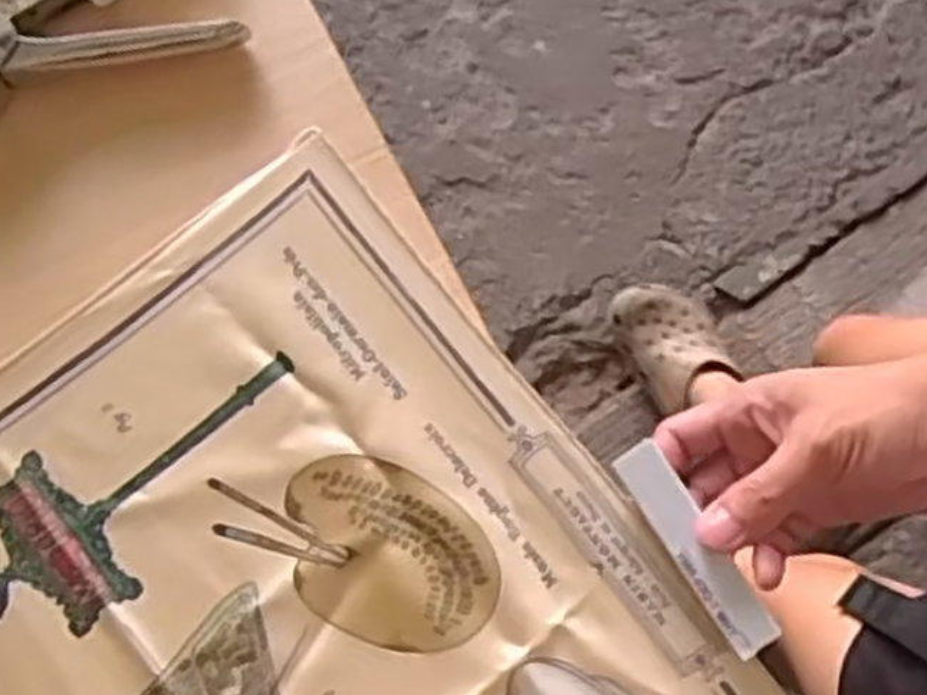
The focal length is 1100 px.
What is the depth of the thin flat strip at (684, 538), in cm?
44.6
